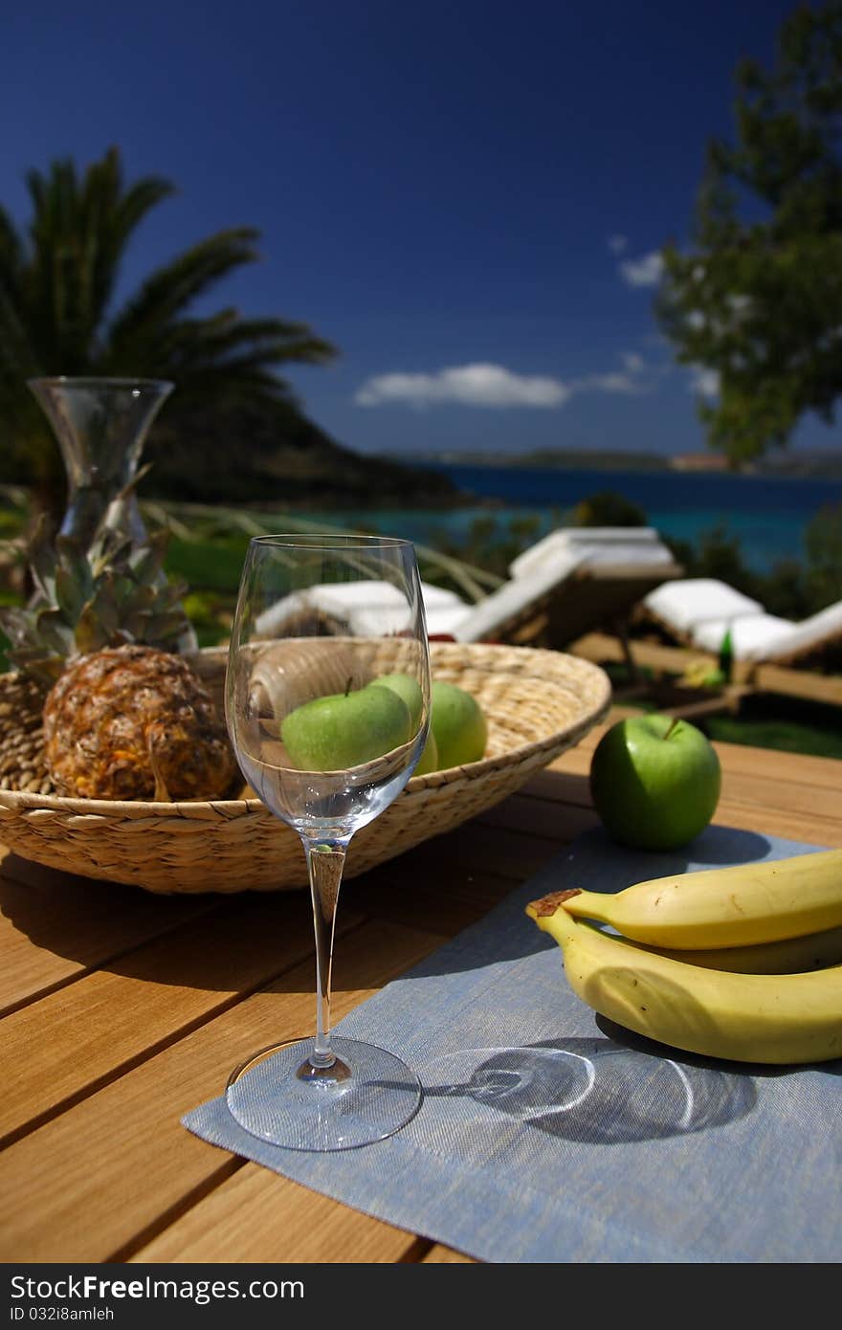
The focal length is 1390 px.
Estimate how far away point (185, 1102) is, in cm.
54.6
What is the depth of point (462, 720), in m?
0.80
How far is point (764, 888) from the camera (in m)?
0.61
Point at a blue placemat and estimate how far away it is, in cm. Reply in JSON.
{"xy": [578, 1109], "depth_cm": 54.5}
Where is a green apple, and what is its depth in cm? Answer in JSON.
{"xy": [654, 781], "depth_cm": 78.5}
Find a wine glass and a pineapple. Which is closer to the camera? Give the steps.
Wine glass: at (326, 786), depth ≈ 52.2 cm
Pineapple: at (135, 729), depth ≈ 72.7 cm
Compare the depths: 52.2 < 72.7
Answer: wine glass
